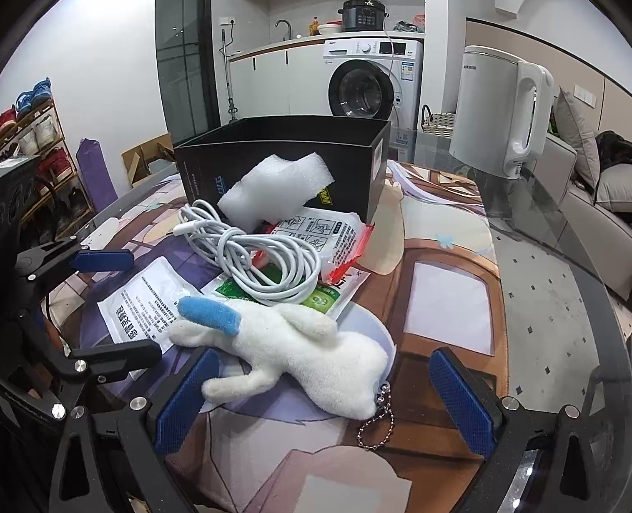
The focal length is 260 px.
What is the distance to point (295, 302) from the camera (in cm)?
12.9

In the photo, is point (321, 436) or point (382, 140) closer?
point (321, 436)

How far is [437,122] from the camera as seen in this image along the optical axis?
109.1cm

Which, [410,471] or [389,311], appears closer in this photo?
[410,471]

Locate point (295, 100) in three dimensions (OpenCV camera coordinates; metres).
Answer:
(-0.164, -1.211, 1.713)

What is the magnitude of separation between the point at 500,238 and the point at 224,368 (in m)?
1.21

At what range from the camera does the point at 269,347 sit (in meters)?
0.10

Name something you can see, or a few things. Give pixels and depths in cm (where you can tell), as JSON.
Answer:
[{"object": "glass-topped table", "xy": [563, 302]}, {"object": "white plush rabbit", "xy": [304, 357], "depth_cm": 10.0}, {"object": "white electric kettle", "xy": [499, 114], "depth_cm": 27.8}, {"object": "shoe rack", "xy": [24, 140]}, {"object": "washing machine", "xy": [370, 86], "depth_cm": 127.0}]

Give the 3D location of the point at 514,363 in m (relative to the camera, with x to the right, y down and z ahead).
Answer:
(0.549, 0.284, 0.501)

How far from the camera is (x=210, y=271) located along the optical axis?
173 millimetres

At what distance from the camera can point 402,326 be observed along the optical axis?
13.3 cm

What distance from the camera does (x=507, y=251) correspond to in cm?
86.5

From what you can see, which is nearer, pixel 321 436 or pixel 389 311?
pixel 321 436

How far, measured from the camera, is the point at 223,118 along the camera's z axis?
2.14 m

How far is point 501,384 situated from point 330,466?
0.10 m

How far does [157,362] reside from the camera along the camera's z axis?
113 mm

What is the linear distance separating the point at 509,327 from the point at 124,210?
95.4 centimetres
